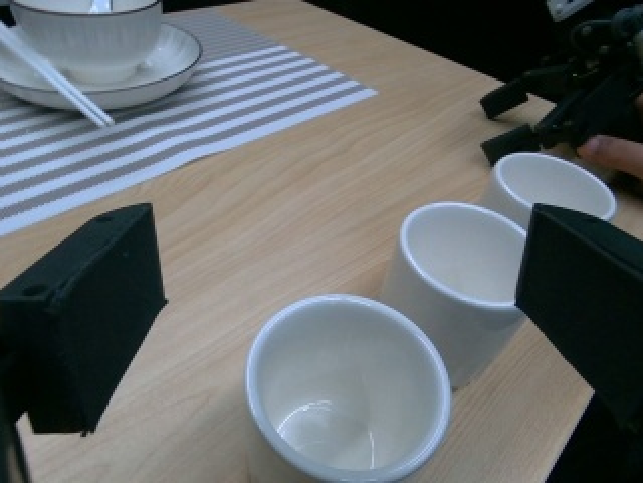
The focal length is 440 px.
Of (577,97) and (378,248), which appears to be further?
(577,97)

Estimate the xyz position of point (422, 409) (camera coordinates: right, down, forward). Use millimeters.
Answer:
(34, 57, 148)

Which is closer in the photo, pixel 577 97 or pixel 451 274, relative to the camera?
pixel 451 274

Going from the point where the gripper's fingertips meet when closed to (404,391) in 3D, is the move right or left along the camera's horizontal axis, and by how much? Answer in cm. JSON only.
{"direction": "right", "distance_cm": 2.8}

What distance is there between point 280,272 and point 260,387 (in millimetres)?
128

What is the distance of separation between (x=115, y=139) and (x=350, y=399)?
0.879 ft

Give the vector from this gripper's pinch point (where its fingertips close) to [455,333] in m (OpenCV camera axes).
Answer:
(0.051, 0.041, 0.067)

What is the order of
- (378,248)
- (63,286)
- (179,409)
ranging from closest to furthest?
(63,286), (179,409), (378,248)

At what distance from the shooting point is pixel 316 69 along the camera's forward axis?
1.568ft

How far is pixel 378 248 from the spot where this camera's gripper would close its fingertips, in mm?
175

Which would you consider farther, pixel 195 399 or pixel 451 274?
pixel 451 274

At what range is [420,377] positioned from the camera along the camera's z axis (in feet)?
0.490

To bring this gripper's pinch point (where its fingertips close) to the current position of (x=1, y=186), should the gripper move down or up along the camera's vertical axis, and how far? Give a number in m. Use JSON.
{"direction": "up", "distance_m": 0.032}

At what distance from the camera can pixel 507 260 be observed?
198 millimetres

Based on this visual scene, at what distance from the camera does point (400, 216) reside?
0.306m

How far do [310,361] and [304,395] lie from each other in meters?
0.027

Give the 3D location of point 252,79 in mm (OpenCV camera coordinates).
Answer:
(-71, -164, 442)

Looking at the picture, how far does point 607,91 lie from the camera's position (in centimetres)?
31.6

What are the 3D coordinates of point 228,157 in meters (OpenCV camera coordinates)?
(-0.072, -0.064, 0.334)

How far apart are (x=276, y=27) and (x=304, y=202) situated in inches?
14.47

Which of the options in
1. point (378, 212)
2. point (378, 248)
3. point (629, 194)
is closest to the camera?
point (378, 248)

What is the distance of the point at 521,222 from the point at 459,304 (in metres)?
0.078

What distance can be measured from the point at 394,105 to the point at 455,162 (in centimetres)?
10.4

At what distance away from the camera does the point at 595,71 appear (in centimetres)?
32.7

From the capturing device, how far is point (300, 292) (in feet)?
0.802

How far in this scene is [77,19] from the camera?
1.037 ft

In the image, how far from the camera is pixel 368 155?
1.183ft
